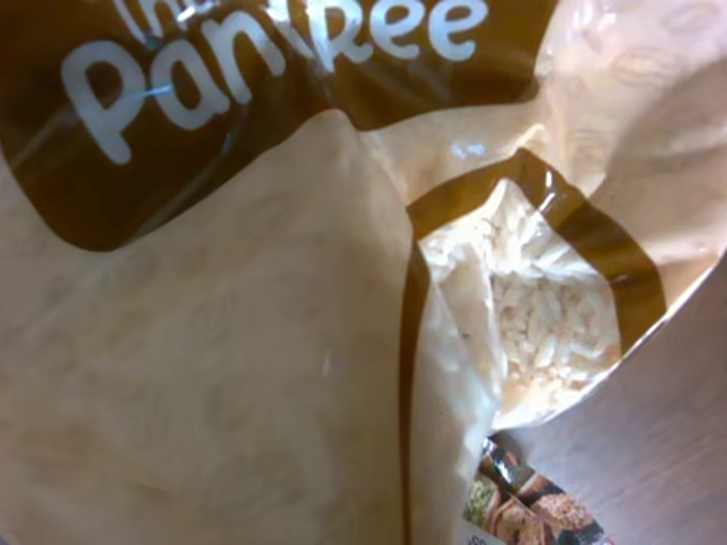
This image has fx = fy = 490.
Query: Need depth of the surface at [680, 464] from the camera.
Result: around 155 millimetres
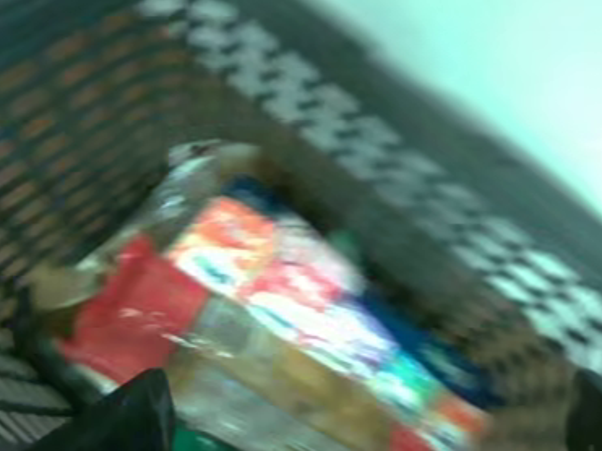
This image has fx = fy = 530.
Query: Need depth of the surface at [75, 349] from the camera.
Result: around 362 millimetres
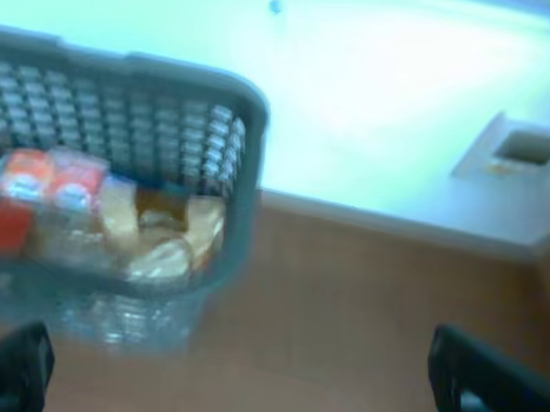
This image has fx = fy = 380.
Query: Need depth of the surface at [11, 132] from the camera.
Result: around 518 millimetres
